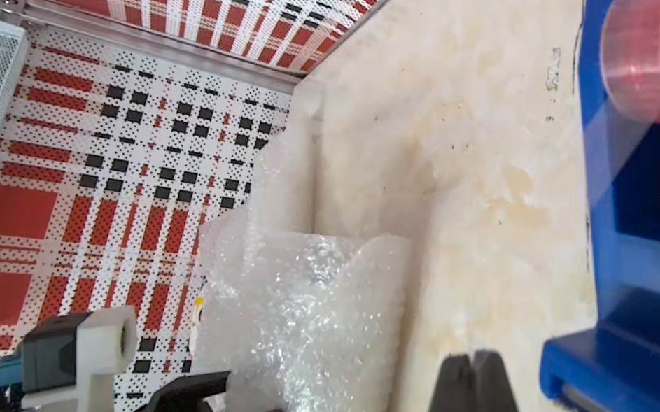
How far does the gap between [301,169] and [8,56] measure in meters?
0.49

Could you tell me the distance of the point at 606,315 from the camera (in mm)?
122

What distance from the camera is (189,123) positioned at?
3.093ft

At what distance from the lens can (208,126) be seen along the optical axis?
3.123ft

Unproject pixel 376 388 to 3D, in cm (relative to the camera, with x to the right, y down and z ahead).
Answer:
(3.4, 10.8, 32.7)

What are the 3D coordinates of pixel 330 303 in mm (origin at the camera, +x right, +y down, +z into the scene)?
(5, 55, 316)

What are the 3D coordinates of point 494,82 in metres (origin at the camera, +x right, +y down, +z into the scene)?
(0.104, -0.073, 0.281)

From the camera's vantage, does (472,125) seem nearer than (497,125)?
No

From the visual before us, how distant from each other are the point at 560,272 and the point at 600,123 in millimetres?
107

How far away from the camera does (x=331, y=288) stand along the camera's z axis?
0.32 metres

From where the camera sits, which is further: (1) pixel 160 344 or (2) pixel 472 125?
(1) pixel 160 344

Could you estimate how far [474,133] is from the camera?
0.967ft

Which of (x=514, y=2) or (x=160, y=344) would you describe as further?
(x=160, y=344)

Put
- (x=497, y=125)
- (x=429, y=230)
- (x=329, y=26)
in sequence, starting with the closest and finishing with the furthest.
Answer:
1. (x=497, y=125)
2. (x=429, y=230)
3. (x=329, y=26)

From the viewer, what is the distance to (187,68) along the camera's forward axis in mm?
941

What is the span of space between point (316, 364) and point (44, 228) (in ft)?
2.31

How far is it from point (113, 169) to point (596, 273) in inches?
35.30

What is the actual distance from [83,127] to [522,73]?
2.682 ft

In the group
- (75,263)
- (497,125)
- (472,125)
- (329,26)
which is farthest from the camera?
(75,263)

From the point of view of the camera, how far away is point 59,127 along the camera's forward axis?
894mm

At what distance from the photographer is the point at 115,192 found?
91.6 centimetres

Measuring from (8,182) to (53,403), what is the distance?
64.0 cm

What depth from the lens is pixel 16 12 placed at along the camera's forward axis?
0.84 metres
